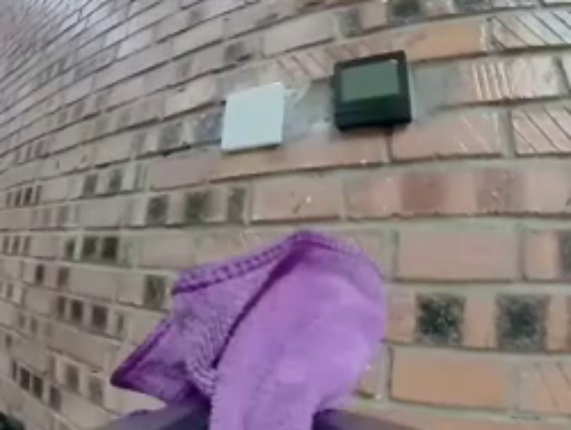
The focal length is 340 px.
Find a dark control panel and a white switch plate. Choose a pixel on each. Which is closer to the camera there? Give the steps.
Dark control panel: at (373, 90), depth ≈ 36.4 cm
White switch plate: at (252, 117), depth ≈ 45.3 cm
Depths: 36.4 < 45.3
Answer: dark control panel
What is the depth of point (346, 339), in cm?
10.2
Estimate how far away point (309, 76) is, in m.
0.426
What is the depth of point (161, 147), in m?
0.547
